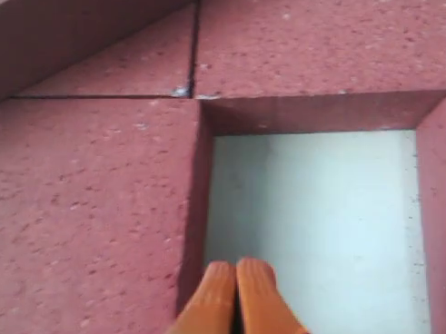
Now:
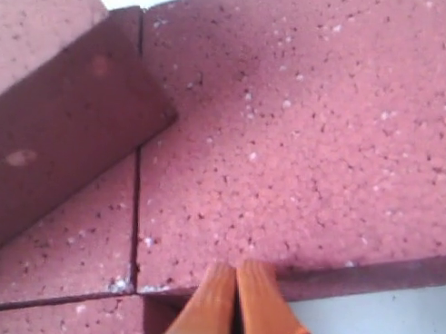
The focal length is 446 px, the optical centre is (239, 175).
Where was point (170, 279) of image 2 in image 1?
[218, 92]
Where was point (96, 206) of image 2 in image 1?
[164, 37]
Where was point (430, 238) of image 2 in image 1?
[395, 80]
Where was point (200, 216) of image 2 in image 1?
[243, 53]
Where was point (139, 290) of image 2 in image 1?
[195, 97]
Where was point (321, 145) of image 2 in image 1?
[335, 14]
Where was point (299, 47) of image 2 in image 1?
out of view
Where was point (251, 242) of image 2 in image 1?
[278, 73]
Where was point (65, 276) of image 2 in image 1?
[139, 81]
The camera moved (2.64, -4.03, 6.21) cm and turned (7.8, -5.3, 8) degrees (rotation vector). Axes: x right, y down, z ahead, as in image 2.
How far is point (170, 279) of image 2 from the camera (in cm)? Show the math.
In image 1: (218, 92)
Lens distortion: small
With the camera's turn undone = (218, 92) rotated by (-7.8, 5.3, -8) degrees = (252, 154)
Parallax in y = 154 - 279 = -125 px
Pixels from centre = 154 - 175 = -21 px
Depth = (focal length * move down - pixels from centre * move ahead) / parallax = (446 * (-4.03) - (-21) * 6.21) / (-125) = (-1797.38 - (-130.41)) / (-125) = -1666.97 / (-125) = 13.3 cm
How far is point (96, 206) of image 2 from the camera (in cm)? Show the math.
In image 1: (164, 37)
Lens distortion: small
With the camera's turn undone = (164, 37) rotated by (-7.8, 5.3, -8) degrees = (194, 111)
Parallax in x = 194 - 96 = 98 px
Pixels from centre = 194 - 239 = -45 px
Depth = (focal length * move right - pixels from centre * move ahead) / parallax = (446 * 2.64 - (-45) * 6.21) / 98 = (1177.44 - (-279.45)) / 98 = 1456.89 / 98 = 14.9 cm
